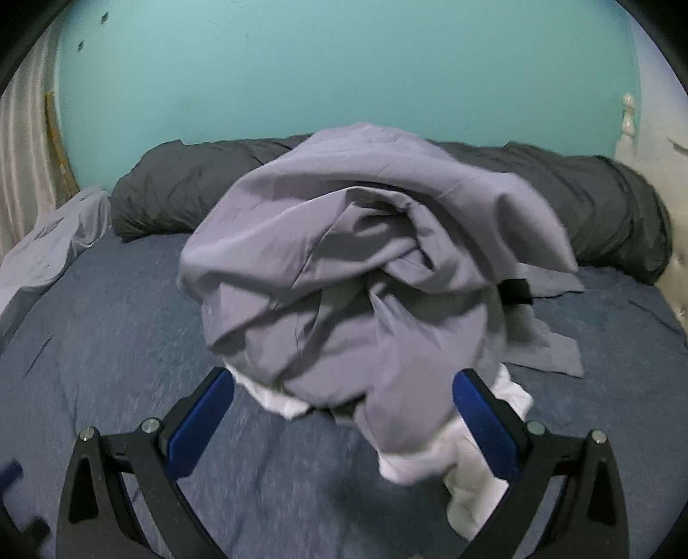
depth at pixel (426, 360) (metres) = 0.20
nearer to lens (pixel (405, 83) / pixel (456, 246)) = pixel (456, 246)
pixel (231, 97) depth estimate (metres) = 0.63
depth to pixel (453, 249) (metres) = 0.19
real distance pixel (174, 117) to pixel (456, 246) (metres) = 1.07
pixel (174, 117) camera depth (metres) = 0.67
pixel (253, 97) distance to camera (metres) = 0.63
